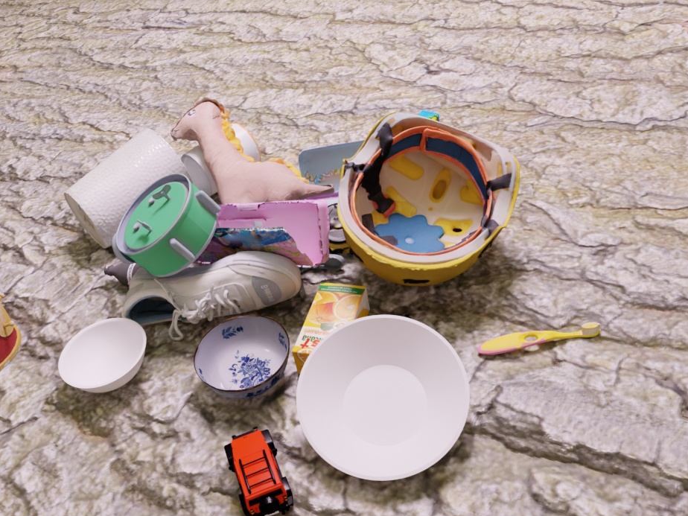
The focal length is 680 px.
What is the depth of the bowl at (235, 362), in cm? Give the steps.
Endpoints: (193, 356), (288, 356)
Actual size ≈ 10.9 cm
Size in the image = 288 - 193 = 95 px
Depth = focal length · actual size / size in the image = 680 · 10.9 / 95 = 78.0 cm
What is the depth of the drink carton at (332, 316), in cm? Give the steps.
Endpoints: (291, 351), (366, 288)
Actual size ≈ 11.5 cm
Size in the image = √((366 - 291)² + (351 - 288)²) = 98 px
Depth = focal length · actual size / size in the image = 680 · 11.5 / 98 = 79.8 cm
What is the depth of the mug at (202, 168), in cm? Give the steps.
Endpoints: (190, 179), (253, 139)
Actual size ≈ 12.3 cm
Size in the image = √((253 - 190)² + (179 - 139)²) = 75 px
Depth = focal length · actual size / size in the image = 680 · 12.3 / 75 = 111.5 cm
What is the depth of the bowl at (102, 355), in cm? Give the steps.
Endpoints: (59, 355), (144, 355)
Actual size ≈ 10.5 cm
Size in the image = 144 - 59 = 85 px
Depth = focal length · actual size / size in the image = 680 · 10.5 / 85 = 84.0 cm
